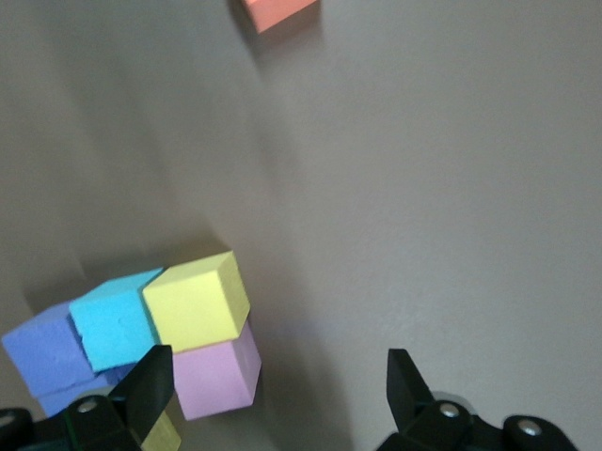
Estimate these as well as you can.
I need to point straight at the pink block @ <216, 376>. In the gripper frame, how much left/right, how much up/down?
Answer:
left 6.1 cm, then down 6.9 cm
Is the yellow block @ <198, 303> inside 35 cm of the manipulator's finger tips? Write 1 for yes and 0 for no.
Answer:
1
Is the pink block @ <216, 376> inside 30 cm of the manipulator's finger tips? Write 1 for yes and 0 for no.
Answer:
1
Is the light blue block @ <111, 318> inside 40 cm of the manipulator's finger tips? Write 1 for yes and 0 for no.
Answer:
1
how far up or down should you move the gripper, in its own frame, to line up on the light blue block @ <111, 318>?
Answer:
down 2.1 cm
